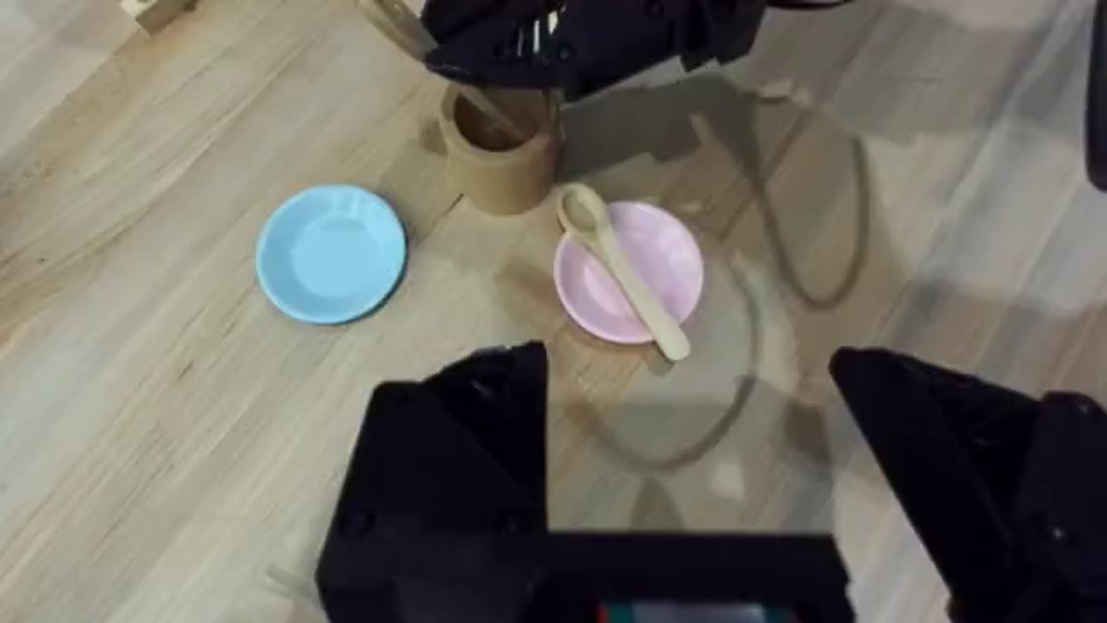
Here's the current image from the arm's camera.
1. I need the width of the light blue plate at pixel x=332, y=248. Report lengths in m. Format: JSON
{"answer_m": 0.079}
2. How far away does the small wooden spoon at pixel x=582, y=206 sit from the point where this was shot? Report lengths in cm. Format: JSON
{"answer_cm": 33.9}
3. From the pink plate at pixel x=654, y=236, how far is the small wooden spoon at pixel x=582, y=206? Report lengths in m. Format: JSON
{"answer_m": 0.043}
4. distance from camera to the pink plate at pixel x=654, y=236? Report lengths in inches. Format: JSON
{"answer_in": 13.5}
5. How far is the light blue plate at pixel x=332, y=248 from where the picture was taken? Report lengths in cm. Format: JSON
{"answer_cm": 34.4}
